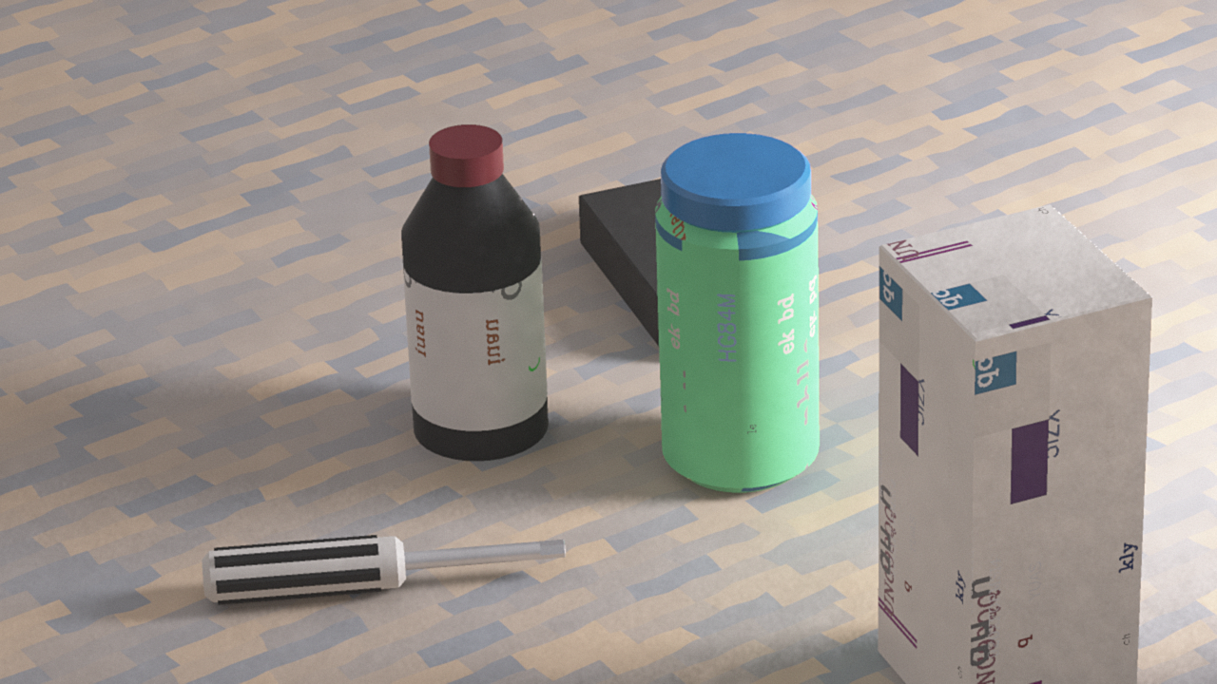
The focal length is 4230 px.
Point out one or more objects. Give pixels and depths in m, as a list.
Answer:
- bottle [474, 304]: 1.723 m
- jar [738, 312]: 1.684 m

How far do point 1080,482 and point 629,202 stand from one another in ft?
1.362

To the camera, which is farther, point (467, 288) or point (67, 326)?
point (67, 326)

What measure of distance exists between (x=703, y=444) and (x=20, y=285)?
359 millimetres

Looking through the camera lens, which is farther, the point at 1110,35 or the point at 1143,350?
the point at 1110,35

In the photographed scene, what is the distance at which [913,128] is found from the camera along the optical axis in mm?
2005

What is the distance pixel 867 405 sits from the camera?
179.1 centimetres

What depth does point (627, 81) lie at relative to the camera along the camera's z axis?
2056mm

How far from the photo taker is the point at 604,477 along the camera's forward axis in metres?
1.748

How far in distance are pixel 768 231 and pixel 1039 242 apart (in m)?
0.164

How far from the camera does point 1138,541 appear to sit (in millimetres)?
1556

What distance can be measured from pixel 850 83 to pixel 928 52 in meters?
0.050

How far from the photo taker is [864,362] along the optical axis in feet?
5.975

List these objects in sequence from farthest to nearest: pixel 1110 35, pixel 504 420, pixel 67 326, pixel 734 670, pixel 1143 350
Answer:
pixel 1110 35
pixel 67 326
pixel 504 420
pixel 734 670
pixel 1143 350

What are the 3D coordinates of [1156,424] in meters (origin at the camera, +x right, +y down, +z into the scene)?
(0.229, 0.034, 1.771)

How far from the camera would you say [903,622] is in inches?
63.07

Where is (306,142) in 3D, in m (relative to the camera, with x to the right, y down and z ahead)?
(-0.143, -0.095, 2.011)

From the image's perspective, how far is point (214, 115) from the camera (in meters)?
2.038
